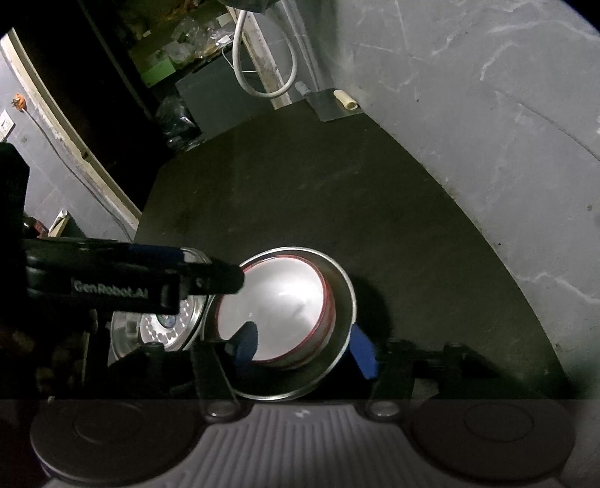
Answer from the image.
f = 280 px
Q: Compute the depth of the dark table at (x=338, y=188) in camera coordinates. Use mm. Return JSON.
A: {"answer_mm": 346}
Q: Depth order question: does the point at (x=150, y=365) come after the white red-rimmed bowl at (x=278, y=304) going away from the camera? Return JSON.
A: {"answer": false}
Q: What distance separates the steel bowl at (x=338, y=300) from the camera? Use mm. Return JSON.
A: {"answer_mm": 175}
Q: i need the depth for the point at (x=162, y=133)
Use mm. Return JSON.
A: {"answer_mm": 1520}
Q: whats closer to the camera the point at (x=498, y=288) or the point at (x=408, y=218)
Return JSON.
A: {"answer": "point at (x=498, y=288)"}
